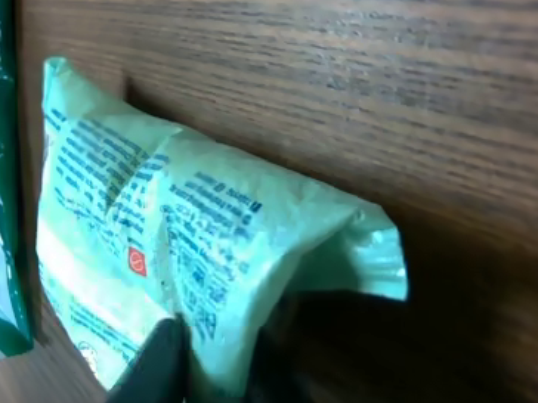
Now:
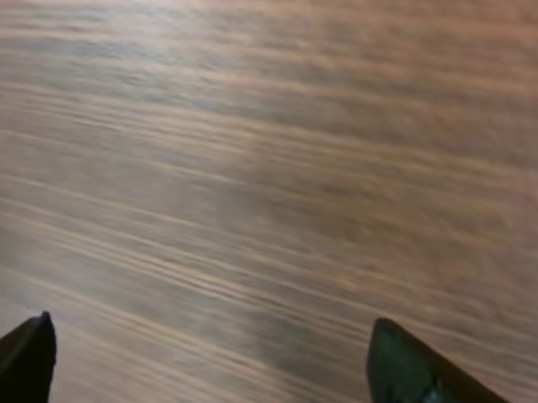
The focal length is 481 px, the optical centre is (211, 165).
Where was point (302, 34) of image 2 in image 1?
out of view
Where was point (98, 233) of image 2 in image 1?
hidden
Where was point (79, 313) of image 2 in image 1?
hidden
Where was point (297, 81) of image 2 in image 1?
[436, 51]
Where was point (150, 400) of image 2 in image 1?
out of view
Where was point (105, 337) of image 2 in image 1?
hidden
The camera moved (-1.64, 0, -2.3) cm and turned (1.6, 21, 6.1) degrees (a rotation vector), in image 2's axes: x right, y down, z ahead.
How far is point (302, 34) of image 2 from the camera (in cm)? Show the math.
In image 1: out of view, so can't triangulate
Estimated depth ≈ 11.5 cm
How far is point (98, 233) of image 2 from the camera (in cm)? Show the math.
In image 1: hidden, so can't triangulate
Estimated depth ≈ 14.9 cm
